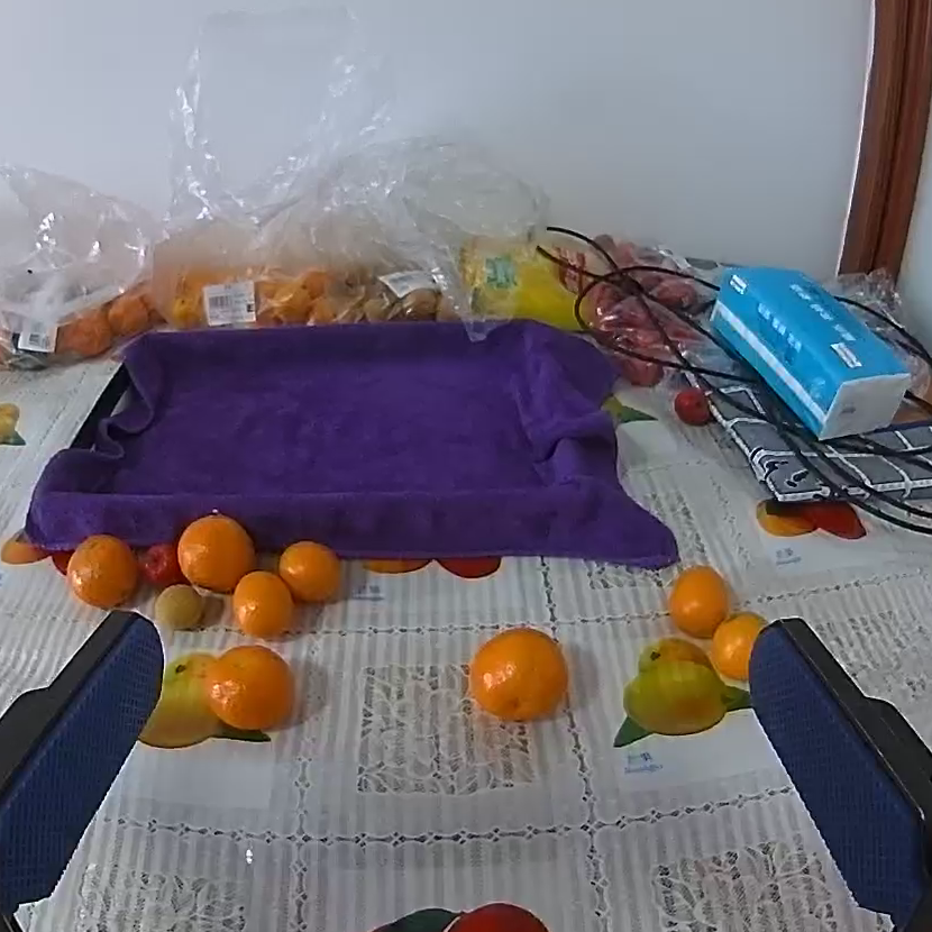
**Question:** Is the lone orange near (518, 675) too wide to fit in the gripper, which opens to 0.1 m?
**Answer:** no

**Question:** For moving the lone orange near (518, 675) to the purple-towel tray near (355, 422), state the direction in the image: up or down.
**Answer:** up

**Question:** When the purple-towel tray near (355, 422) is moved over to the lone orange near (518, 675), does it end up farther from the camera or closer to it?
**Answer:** closer

